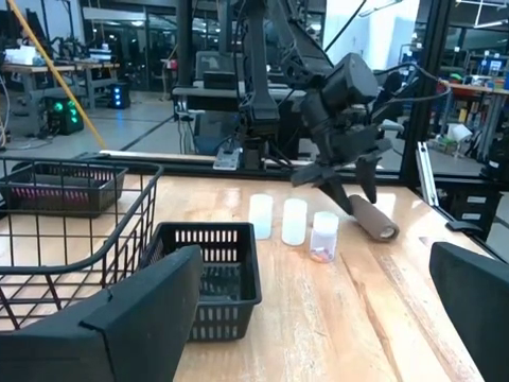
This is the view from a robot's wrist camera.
Along the gripper's pointing direction, the brown roll lies ahead of the fingertips by 393 millimetres.
The left/right displacement of the brown roll relative to the tool tip is 120 millimetres right.
